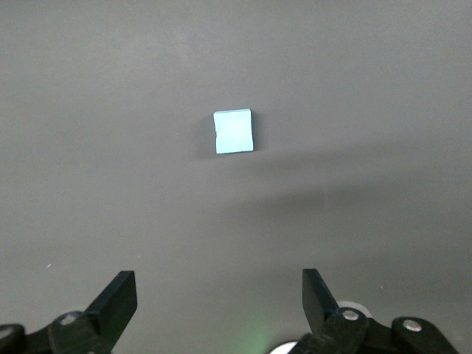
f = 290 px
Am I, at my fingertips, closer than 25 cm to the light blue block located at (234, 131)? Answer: nope
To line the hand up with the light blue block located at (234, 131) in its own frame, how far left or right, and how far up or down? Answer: 0.3 cm right, then 11.3 cm up
